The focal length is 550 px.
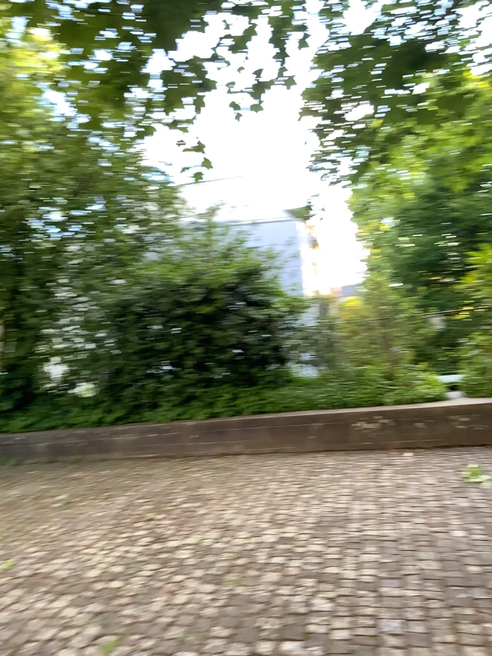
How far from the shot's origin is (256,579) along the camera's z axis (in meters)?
2.82

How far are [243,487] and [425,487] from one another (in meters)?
1.44

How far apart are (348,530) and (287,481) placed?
1.26 m

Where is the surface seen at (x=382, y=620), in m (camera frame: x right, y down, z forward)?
(0.59, 1.29, 2.36)

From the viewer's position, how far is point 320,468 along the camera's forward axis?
4957 mm

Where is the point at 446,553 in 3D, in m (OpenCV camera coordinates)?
(1.07, 1.24, 2.92)

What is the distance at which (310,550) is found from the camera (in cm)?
310

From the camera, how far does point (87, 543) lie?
346 cm

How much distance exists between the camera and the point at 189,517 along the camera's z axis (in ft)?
12.6

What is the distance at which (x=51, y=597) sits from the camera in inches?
110

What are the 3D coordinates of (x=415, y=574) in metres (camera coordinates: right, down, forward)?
(0.85, 1.27, 2.74)

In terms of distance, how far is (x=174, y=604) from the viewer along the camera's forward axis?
2619mm

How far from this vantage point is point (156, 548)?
10.8ft

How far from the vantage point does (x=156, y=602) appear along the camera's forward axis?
2.66 m
